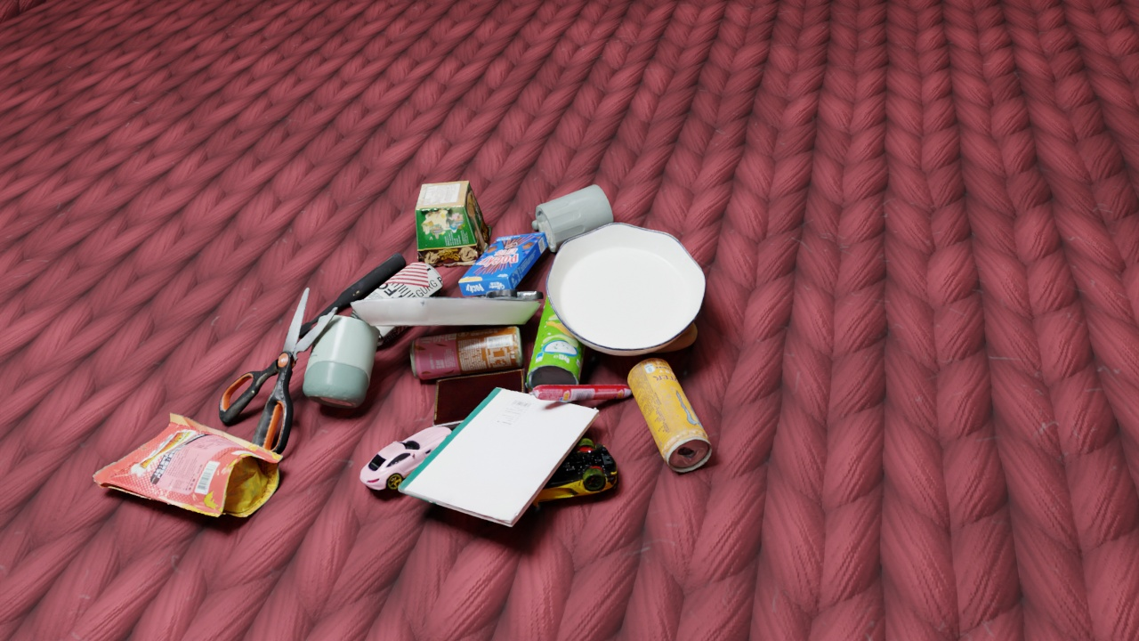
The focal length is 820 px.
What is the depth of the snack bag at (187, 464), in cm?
99.6
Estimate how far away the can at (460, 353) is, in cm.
110.5
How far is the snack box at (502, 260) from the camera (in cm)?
125.1
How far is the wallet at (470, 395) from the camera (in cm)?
106.4
